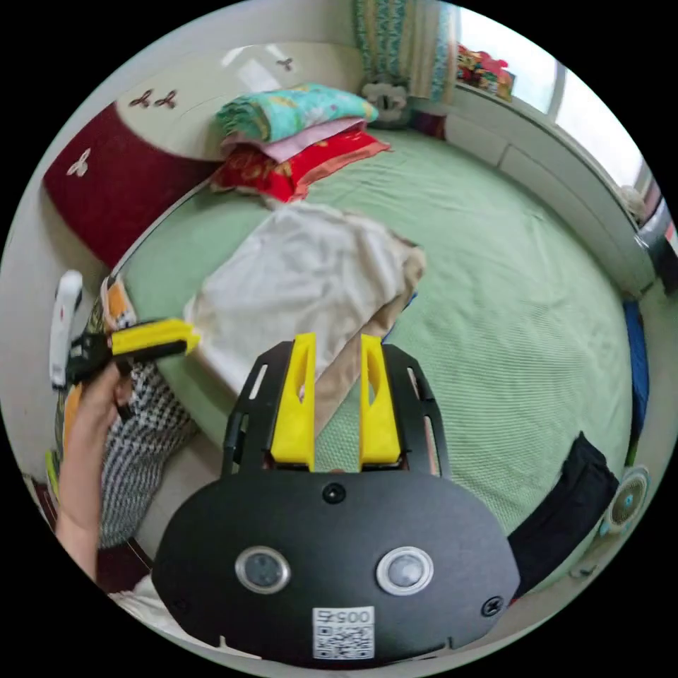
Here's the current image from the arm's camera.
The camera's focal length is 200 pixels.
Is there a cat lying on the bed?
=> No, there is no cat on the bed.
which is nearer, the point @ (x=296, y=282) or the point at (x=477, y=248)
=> the point @ (x=296, y=282)
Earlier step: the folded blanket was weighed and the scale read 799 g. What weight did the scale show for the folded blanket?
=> 799 g
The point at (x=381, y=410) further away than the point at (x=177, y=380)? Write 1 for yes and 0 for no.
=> 0
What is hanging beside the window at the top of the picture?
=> It is a patterned curtain.
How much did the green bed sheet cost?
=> The photo can't show what the bed sheet cost.
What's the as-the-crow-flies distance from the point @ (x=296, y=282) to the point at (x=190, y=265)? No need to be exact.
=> 373 mm
